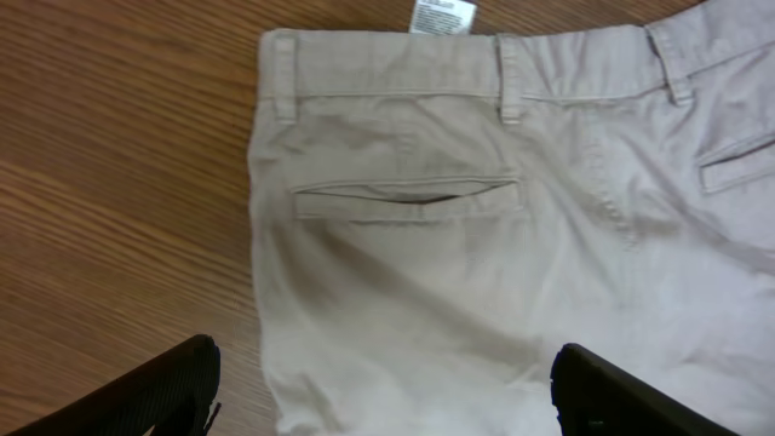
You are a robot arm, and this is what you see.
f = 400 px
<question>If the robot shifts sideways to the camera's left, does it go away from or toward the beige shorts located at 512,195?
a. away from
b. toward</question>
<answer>a.</answer>
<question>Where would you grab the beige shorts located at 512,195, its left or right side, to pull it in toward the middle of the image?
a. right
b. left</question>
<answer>b.</answer>
